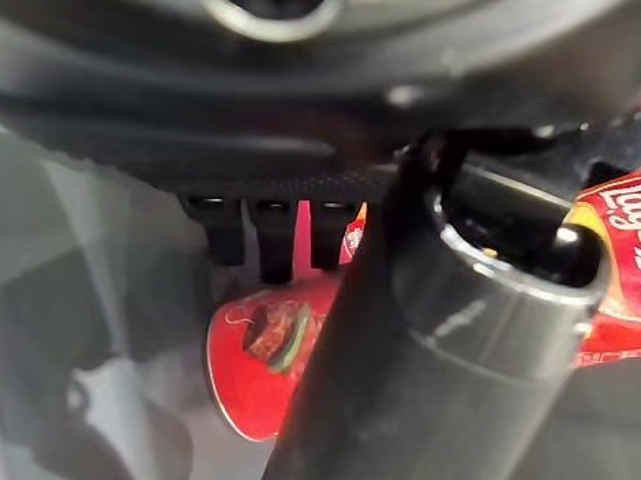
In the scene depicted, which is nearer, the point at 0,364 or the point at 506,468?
the point at 506,468

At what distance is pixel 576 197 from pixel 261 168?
44 mm

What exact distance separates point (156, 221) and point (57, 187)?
3.3 cm

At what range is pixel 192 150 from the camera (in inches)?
2.26

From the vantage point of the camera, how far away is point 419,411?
0.060 m

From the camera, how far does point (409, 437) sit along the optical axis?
0.061m

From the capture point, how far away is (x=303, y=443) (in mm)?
74

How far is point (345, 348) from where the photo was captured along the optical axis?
6.8 centimetres

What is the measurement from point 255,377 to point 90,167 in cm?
9.0

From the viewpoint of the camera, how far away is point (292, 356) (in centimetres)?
13.7

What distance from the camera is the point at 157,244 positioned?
0.154 meters

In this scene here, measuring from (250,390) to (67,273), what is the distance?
0.233ft

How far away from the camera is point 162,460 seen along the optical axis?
0.464ft

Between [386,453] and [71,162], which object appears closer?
[386,453]

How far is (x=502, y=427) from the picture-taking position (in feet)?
0.195

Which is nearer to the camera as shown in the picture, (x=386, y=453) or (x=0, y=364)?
(x=386, y=453)

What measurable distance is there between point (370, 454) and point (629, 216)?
98 mm

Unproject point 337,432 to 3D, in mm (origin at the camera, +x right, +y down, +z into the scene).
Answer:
(3, 33, 68)

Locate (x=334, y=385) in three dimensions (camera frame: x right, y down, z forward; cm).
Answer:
(0.2, 2.5, 6.9)

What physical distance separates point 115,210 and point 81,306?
3.4 cm

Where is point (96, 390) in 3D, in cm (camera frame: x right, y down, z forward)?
(-7.3, 4.9, 13.1)
